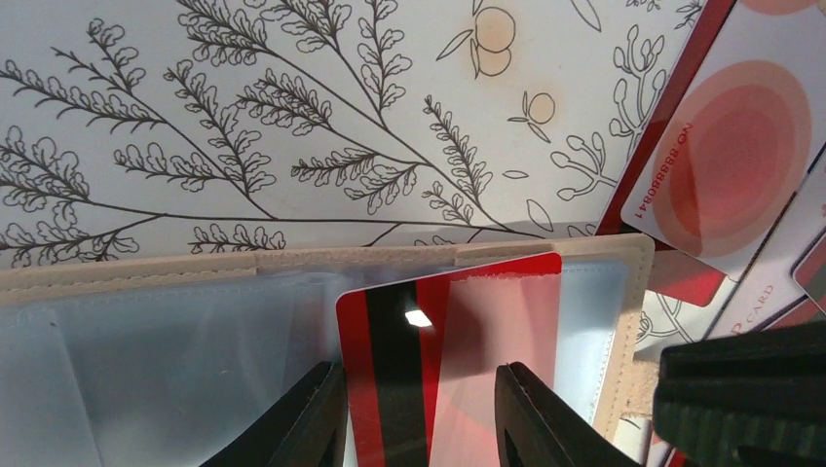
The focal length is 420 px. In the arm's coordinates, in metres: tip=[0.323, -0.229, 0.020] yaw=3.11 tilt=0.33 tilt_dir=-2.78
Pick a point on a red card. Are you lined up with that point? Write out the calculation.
Red card: at (390, 331)
Spot straight below the gripper: (416, 371)
Gap right in the picture ≈ -0.005 m
Gap up in the picture ≈ 0.012 m
Picture right, in the arm's axes = (cos(yaw), sin(yaw)) = (cos(3.11), sin(3.11)) = (-1.000, 0.032)
Picture up, in the arm's axes = (-sin(yaw), cos(yaw)) = (-0.032, -1.000)
Move = gap right · picture right + gap up · picture up = -0.005 · (-1.000, 0.032) + 0.012 · (-0.032, -1.000) = (0.005, -0.012) m
Goal = tip + move = (0.323, -0.229) + (0.005, -0.012) = (0.328, -0.241) m
Length of the move = √(0.005² + (-0.012)²) = 0.013 m
Lined up (within 0.02 m)? 0.013 < 0.02, so yes
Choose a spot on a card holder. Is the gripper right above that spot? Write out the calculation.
Card holder: at (146, 272)
Spot straight below the gripper: (416, 371)
Gap right in the picture ≈ -0.053 m
Gap up in the picture ≈ 0.030 m
Picture right, in the arm's axes = (cos(yaw), sin(yaw)) = (cos(3.11), sin(3.11)) = (-1.000, 0.032)
Picture up, in the arm's axes = (-sin(yaw), cos(yaw)) = (-0.032, -1.000)
Move = gap right · picture right + gap up · picture up = -0.053 · (-1.000, 0.032) + 0.030 · (-0.032, -1.000) = (0.052, -0.032) m
Goal = tip + move = (0.323, -0.229) + (0.052, -0.032) = (0.375, -0.261) m
Length of the move = √(0.052² + (-0.032)²) = 0.061 m
Lined up (within 0.02 m)? 0.061 ≥ 0.02, so no
